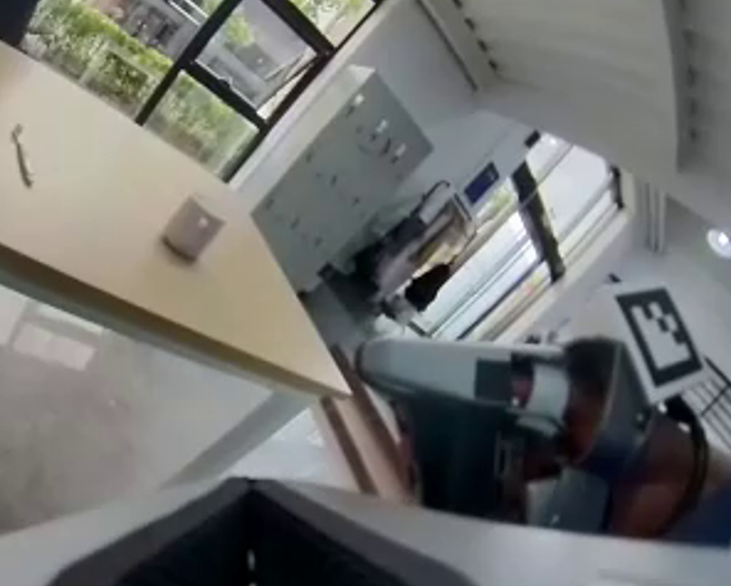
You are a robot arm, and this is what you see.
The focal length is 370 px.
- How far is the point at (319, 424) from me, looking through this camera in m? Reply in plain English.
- The depth at the point at (319, 424) is 2.07 m.
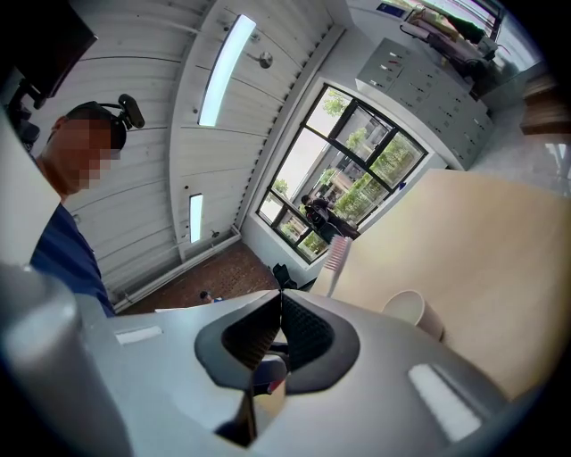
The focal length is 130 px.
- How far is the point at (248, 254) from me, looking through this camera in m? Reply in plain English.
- The depth at the point at (248, 254) is 3.94 m.
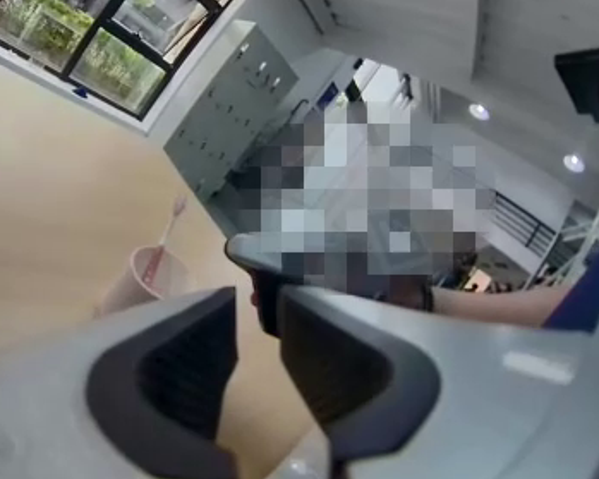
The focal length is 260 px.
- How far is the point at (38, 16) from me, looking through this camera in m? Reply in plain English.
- The depth at the point at (38, 16) is 0.85 m.
